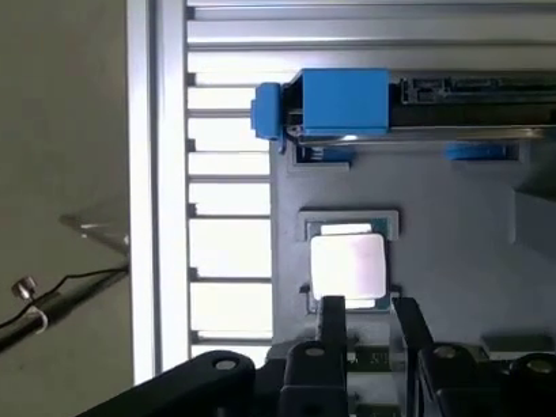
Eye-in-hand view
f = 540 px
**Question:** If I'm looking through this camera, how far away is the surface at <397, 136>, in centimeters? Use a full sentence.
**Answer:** The depth of the surface at <397, 136> is 16.9 cm.

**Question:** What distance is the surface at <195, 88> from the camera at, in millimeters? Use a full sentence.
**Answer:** The range from the camera to the surface at <195, 88> is 325 mm.

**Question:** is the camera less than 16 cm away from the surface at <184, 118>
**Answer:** No.

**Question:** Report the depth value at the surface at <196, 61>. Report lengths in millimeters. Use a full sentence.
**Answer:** Along the camera's viewing axis, the surface at <196, 61> is 323 mm out.

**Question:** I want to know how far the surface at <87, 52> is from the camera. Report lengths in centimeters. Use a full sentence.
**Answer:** The surface at <87, 52> lies at roughly 119.8 cm from the camera.

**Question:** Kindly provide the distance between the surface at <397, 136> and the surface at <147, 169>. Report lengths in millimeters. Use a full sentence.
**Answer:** The surface at <397, 136> and the surface at <147, 169> sit about 200 mm from each other.

